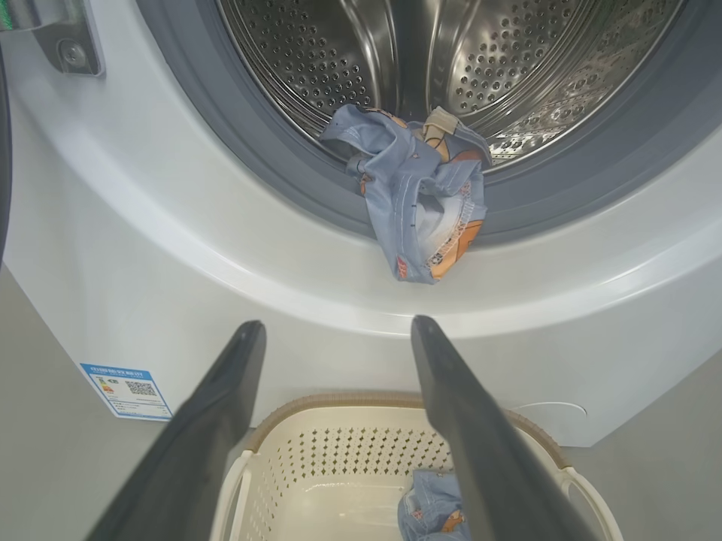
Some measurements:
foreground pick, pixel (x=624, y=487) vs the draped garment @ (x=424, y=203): The draped garment @ (x=424, y=203)
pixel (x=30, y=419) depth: 40 cm
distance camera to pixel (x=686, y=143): 21 cm
